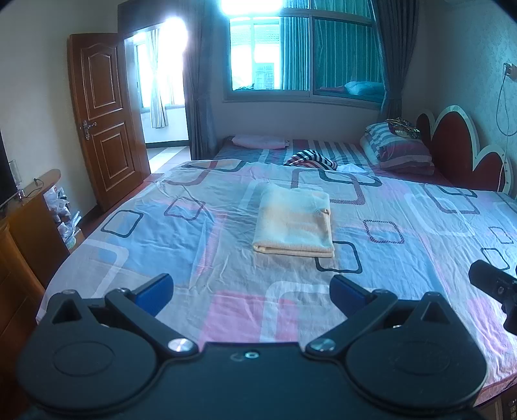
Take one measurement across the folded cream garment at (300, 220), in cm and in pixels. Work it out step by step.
Actual size ≈ 18.1 cm
Edges: (257, 217), (330, 223)
Size in the image = sqrt((330 - 257)^2 + (223 - 217)^2) = 73 px
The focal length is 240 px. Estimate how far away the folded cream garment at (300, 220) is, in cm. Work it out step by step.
Distance from the camera = focal length * actual size / size in the image = 240 * 18.1 / 73 = 59.5 cm
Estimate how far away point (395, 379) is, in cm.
4.2
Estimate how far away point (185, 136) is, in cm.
388.3
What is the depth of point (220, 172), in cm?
90.1
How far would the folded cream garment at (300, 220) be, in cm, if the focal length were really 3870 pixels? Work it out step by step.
Distance from the camera = focal length * actual size / size in the image = 3870 * 18.1 / 73 = 959.5 cm
